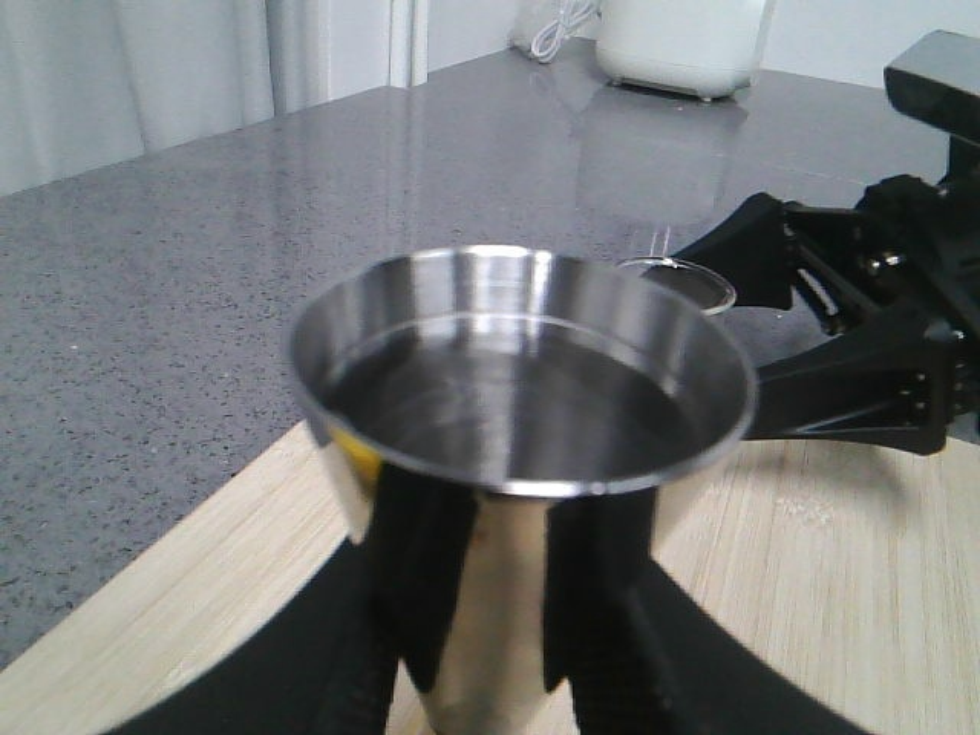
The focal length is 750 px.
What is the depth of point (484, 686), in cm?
8.8
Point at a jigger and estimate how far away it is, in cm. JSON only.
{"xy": [509, 397], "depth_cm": 9.7}
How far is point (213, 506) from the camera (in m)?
0.252
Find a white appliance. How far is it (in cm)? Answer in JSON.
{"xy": [689, 46], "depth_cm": 91.7}
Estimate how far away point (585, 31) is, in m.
1.178
